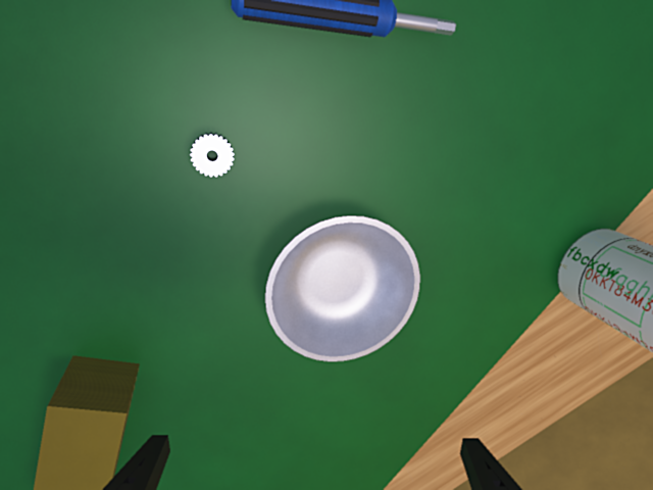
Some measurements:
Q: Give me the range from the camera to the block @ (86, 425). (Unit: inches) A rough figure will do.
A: 8 in
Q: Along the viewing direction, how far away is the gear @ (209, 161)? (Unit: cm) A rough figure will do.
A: 21 cm
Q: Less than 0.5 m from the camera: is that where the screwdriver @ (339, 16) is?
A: Yep
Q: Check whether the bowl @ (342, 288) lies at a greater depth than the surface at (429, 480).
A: Nope
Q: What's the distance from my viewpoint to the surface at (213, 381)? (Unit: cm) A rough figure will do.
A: 27 cm
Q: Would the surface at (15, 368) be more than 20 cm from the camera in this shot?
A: Yep
